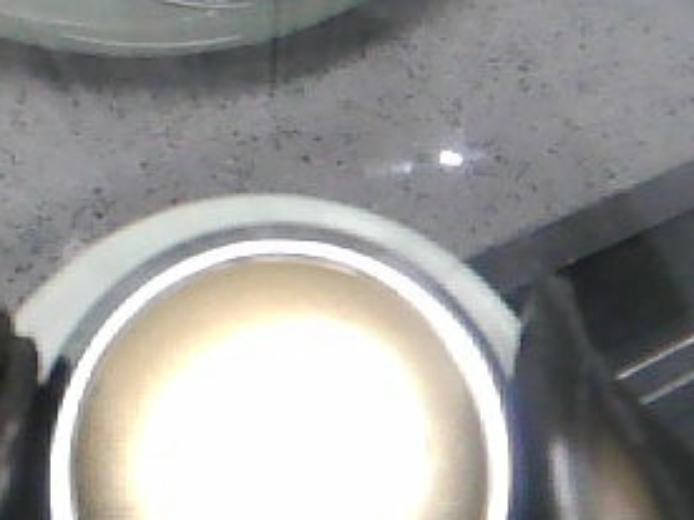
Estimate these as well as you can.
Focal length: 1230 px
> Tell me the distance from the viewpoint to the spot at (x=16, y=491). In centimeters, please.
Around 10.3 cm.
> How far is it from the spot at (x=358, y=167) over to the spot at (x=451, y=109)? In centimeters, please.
Roughly 3.8 cm.
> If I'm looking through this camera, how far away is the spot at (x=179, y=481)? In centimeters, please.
Roughly 10.6 cm from the viewpoint.
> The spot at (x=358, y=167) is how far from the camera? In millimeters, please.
That's 365 mm.
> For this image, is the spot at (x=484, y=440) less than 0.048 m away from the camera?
no
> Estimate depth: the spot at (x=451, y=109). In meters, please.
It's about 0.381 m away.
